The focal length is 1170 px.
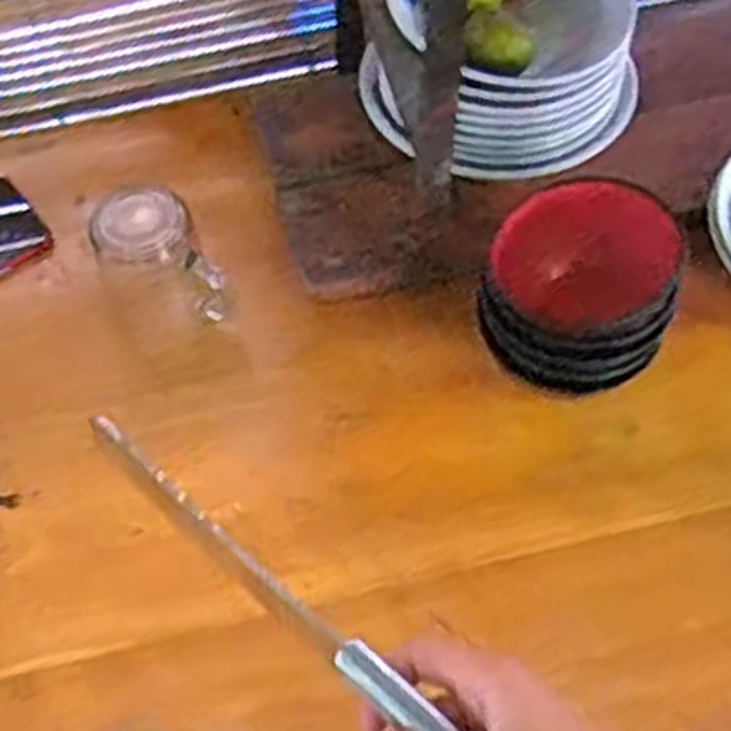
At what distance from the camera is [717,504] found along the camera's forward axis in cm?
71.5

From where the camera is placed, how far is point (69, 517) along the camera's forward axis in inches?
28.37

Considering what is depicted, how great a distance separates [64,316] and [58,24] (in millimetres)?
215

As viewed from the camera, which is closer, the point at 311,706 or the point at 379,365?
the point at 311,706

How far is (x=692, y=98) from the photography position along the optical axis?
33.17 inches

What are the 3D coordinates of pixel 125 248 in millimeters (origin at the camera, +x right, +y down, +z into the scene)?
(-149, -73, 727)

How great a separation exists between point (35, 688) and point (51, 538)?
95mm

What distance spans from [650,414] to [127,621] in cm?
34.0

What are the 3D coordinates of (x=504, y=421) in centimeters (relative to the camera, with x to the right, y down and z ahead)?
(8.8, 3.6, 74.6)

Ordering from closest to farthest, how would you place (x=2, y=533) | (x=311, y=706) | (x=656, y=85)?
1. (x=311, y=706)
2. (x=2, y=533)
3. (x=656, y=85)

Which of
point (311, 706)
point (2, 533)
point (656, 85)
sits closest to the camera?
point (311, 706)

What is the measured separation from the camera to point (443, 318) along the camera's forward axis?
0.758m

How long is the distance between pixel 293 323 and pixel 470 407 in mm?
128

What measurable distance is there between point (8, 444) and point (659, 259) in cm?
41.7

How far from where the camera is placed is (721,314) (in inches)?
29.75

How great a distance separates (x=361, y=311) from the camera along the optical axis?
770 millimetres

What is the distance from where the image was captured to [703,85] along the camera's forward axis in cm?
83.9

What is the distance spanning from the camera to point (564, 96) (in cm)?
72.9

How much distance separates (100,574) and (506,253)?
1.004 feet

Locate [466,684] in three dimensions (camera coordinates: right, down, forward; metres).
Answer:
(0.042, 0.133, 0.486)

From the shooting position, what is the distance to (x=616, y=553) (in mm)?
693

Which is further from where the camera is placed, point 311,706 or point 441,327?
point 441,327

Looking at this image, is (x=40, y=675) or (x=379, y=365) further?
(x=379, y=365)
